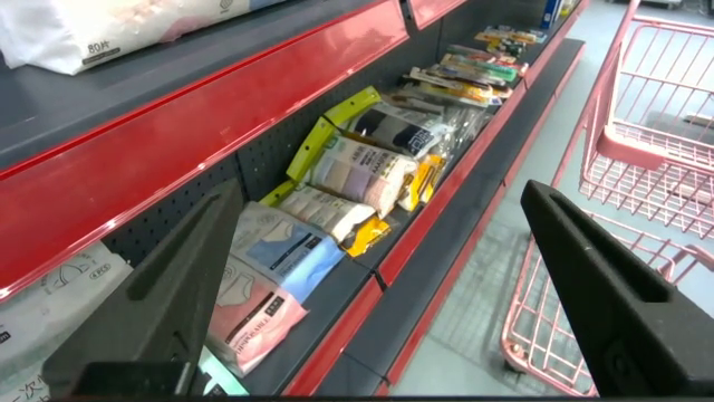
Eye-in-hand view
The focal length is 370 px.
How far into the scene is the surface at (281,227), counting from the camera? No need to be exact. Looks like 63 centimetres.
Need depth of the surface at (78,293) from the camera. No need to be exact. The surface at (78,293) sits about 43 centimetres away.
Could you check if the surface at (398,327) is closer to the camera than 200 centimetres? yes
